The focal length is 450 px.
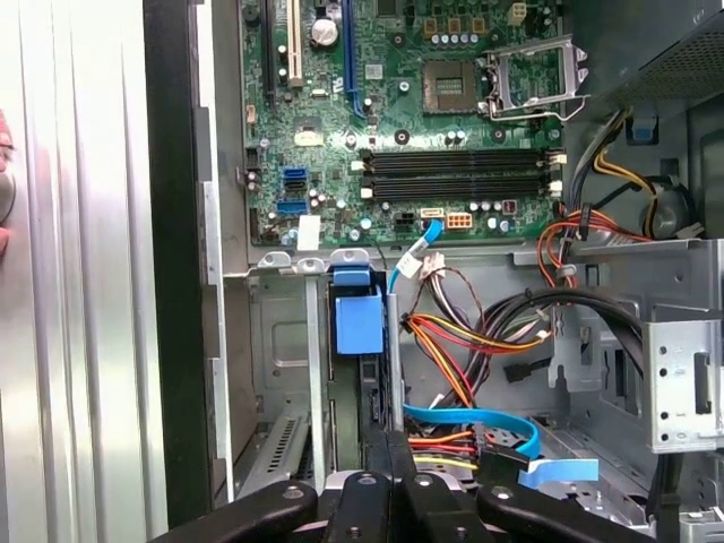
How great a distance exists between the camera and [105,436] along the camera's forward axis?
360 mm

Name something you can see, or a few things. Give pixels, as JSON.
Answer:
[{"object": "flat blue cable", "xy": [481, 416]}]

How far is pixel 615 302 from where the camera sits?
0.266 m

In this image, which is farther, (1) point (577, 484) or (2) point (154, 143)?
(1) point (577, 484)

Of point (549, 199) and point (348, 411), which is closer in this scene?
point (348, 411)

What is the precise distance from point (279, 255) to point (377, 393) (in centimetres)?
7.9

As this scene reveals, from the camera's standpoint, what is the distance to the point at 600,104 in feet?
1.052

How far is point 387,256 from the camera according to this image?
35.1cm

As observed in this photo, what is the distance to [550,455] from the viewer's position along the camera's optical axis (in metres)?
0.304

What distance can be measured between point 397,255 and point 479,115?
124mm

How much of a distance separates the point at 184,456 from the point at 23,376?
26.0 centimetres

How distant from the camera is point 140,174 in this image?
0.356 m

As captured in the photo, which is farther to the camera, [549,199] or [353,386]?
[549,199]

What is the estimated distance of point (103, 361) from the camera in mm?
359

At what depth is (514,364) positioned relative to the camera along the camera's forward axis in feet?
1.186

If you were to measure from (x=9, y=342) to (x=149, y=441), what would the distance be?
0.451 ft

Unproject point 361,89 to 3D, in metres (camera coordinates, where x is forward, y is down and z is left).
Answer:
(0.342, -0.144, 0.001)

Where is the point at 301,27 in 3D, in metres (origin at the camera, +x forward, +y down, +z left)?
(0.337, -0.190, 0.046)
